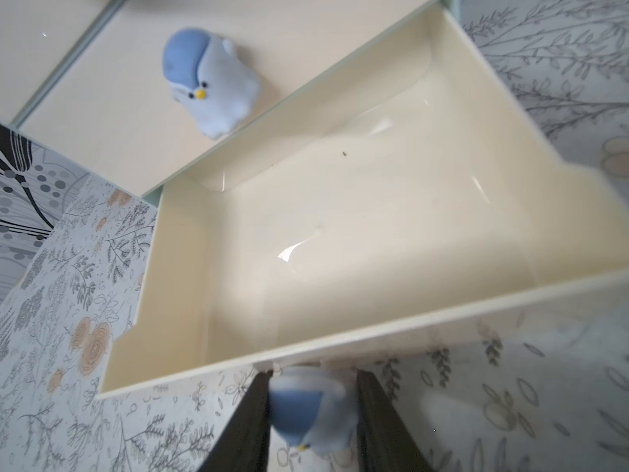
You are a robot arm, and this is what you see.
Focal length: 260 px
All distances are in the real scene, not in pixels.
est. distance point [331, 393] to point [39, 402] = 30.9 cm
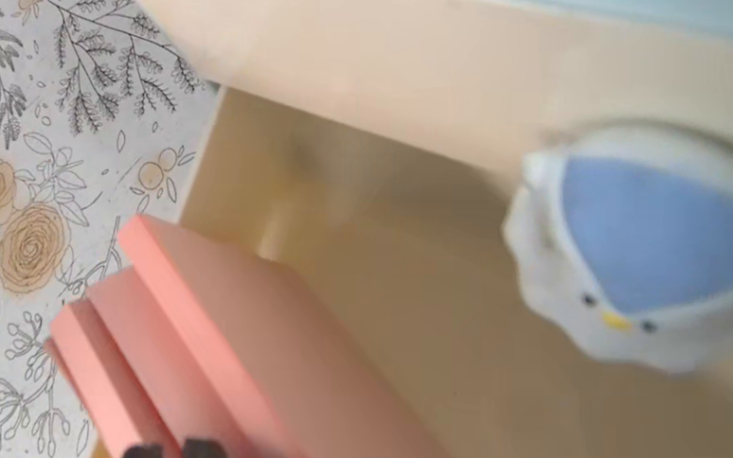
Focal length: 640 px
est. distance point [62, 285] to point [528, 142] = 21.9 cm
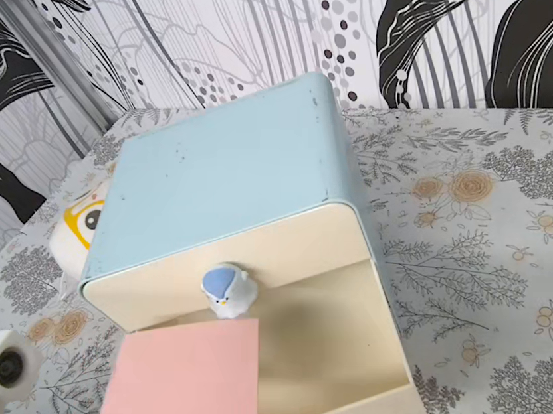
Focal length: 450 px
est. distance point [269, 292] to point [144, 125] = 54.1 cm
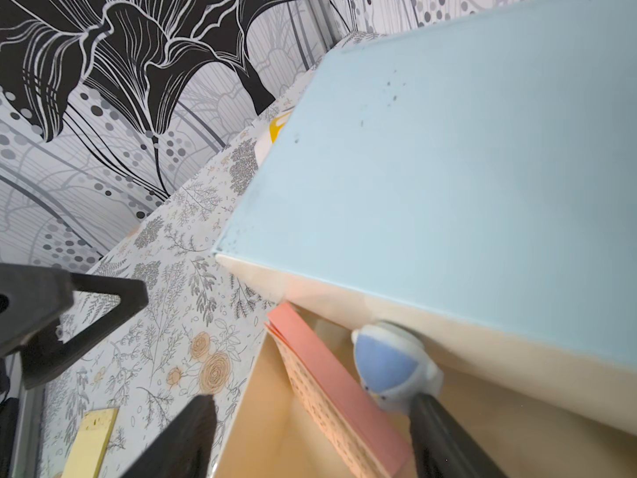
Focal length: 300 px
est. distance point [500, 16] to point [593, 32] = 3.6 cm
